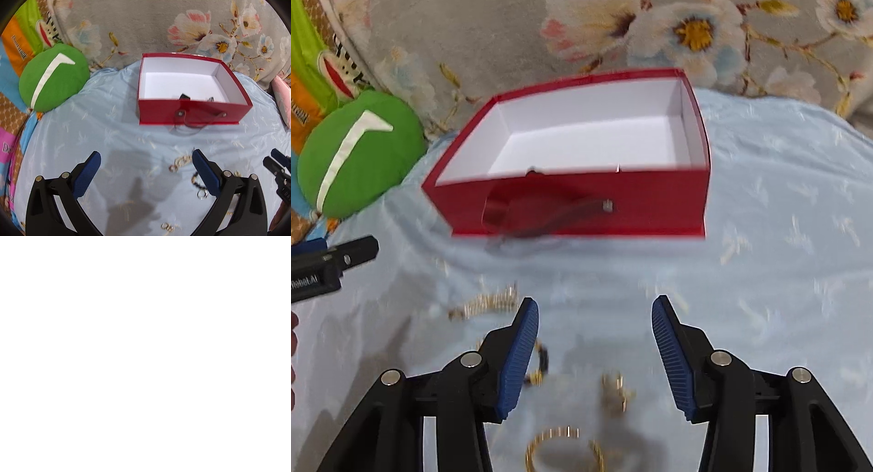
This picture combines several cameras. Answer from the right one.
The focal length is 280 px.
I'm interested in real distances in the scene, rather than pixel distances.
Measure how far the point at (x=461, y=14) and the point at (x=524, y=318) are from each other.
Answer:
around 536 mm
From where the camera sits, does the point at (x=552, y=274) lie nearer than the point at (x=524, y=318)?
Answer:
no
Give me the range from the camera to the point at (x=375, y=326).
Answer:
around 277 mm
